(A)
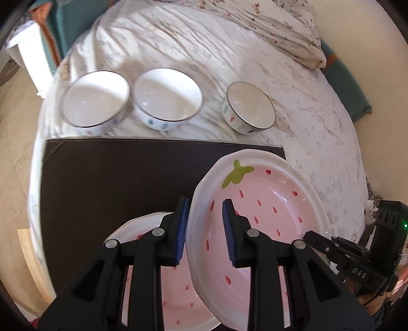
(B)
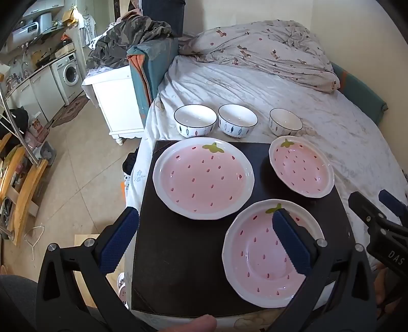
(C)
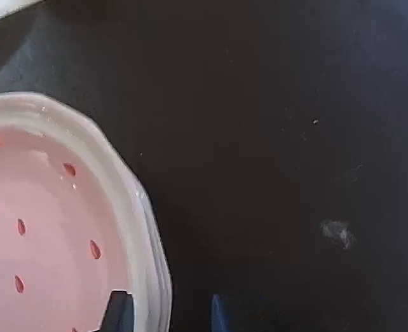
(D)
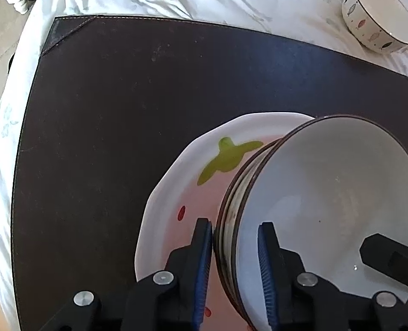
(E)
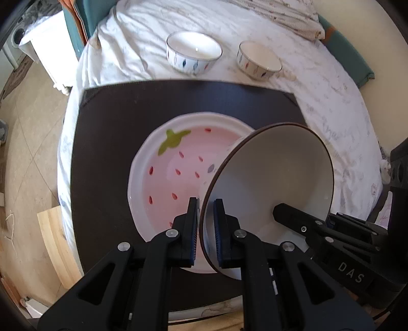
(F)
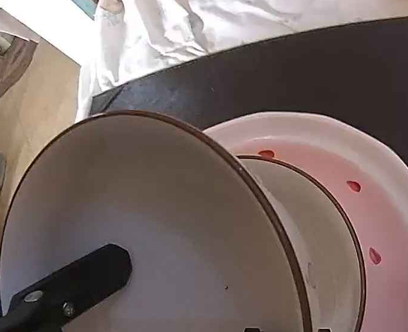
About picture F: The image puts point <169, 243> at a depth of 5 inches.
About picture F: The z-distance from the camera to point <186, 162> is 5 inches.
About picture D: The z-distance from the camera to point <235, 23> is 9 inches.
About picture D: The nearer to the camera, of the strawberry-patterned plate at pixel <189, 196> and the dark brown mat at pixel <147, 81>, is the strawberry-patterned plate.
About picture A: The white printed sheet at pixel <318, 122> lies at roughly 18 inches from the camera.
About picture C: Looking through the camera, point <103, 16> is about 9 inches away.
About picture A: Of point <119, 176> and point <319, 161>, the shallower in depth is point <119, 176>.
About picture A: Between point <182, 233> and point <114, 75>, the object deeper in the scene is point <114, 75>.
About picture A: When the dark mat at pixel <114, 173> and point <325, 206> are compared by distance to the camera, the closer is the dark mat at pixel <114, 173>.
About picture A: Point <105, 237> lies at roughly 7 inches from the camera.
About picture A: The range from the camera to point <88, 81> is 7 inches.
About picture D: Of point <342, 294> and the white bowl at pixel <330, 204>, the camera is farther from the white bowl at pixel <330, 204>.
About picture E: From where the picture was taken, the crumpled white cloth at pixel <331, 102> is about 15 inches away.
